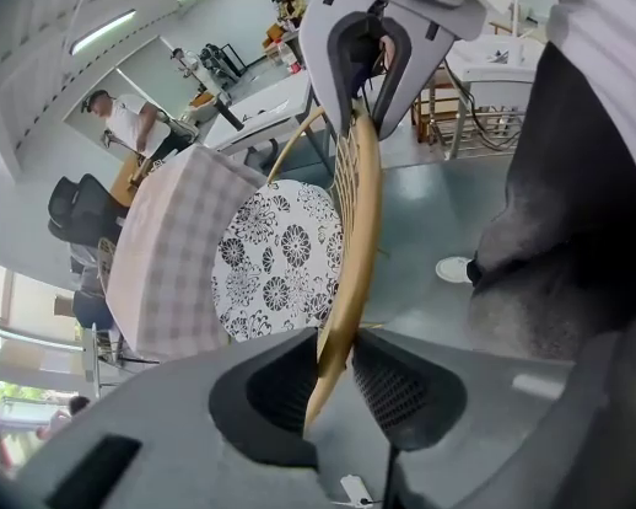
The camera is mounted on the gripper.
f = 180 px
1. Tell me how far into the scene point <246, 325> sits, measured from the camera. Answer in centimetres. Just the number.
39
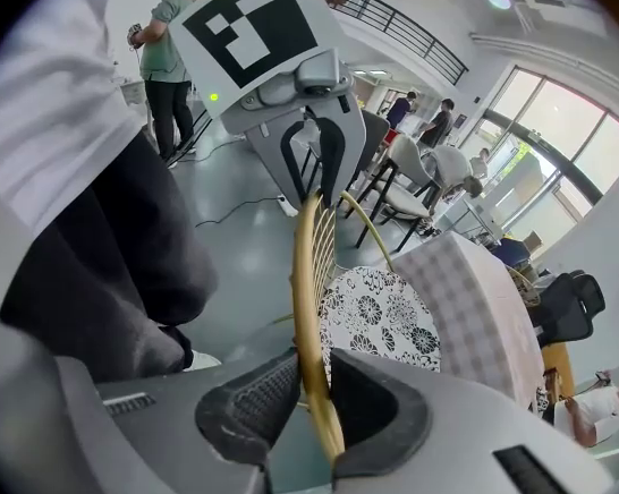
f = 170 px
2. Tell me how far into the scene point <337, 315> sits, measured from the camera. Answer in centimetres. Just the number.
37
